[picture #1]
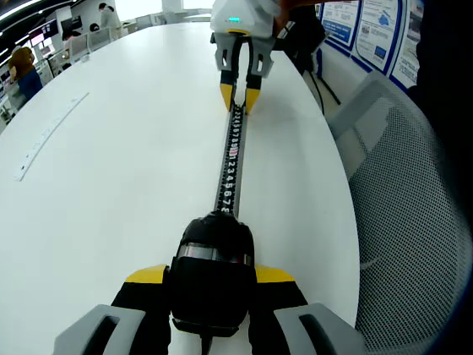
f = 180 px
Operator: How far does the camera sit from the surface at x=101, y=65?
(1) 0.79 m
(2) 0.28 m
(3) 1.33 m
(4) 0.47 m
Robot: (4)
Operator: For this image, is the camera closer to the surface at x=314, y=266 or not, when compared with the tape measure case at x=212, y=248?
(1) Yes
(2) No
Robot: (2)
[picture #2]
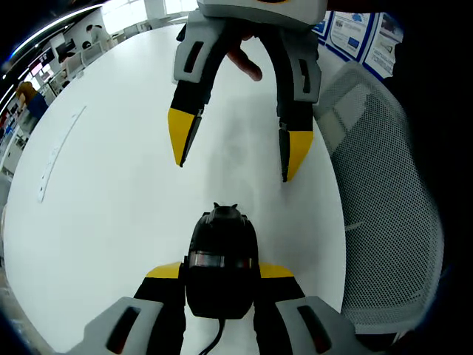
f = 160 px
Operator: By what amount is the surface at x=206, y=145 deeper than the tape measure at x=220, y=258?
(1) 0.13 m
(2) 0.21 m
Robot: (1)
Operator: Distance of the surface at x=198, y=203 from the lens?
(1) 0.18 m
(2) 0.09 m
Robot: (1)
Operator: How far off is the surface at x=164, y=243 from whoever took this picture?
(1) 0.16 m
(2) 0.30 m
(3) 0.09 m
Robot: (1)
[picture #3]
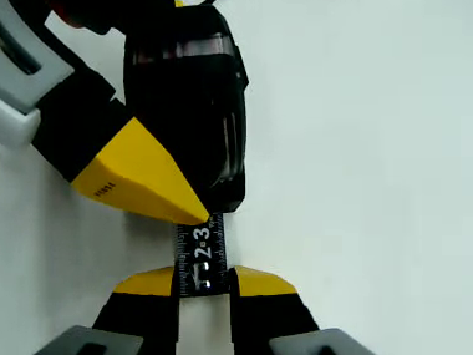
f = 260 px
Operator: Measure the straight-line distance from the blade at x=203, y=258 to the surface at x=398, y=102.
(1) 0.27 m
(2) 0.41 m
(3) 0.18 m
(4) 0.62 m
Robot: (3)
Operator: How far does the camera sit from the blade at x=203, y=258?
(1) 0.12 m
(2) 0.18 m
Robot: (1)
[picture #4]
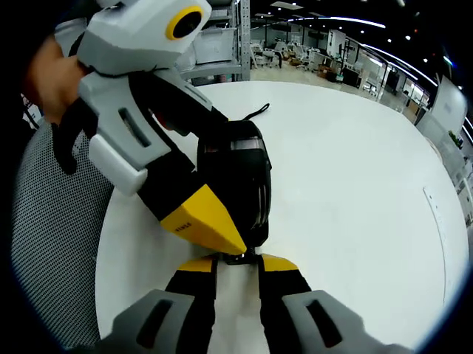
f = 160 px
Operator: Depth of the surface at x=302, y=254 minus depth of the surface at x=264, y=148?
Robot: 0.03 m
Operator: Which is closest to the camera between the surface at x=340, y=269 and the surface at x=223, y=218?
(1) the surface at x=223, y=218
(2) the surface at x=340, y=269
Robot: (1)
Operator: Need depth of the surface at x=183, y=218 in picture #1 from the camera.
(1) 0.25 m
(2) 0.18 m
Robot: (2)
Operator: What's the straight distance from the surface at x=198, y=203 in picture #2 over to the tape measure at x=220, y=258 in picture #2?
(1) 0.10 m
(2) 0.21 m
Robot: (1)
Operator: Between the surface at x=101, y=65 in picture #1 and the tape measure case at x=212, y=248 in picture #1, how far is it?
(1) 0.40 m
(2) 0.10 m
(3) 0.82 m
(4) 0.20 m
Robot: (3)
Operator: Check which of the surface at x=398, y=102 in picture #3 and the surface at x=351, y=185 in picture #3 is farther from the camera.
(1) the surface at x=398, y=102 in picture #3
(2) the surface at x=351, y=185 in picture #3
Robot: (1)
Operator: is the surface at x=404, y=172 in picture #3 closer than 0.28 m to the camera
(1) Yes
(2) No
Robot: (1)
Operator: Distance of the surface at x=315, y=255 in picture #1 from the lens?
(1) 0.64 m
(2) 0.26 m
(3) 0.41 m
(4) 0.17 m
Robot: (4)
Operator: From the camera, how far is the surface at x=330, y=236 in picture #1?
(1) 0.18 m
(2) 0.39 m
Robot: (1)
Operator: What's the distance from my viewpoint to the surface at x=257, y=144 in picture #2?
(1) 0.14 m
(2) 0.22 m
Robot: (2)
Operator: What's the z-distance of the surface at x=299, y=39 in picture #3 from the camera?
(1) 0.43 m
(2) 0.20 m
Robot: (2)
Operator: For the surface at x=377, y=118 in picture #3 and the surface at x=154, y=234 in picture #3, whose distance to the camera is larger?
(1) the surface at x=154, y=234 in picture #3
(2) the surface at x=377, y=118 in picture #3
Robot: (2)
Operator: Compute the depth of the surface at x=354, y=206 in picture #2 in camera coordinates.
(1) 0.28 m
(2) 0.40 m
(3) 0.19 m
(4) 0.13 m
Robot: (3)
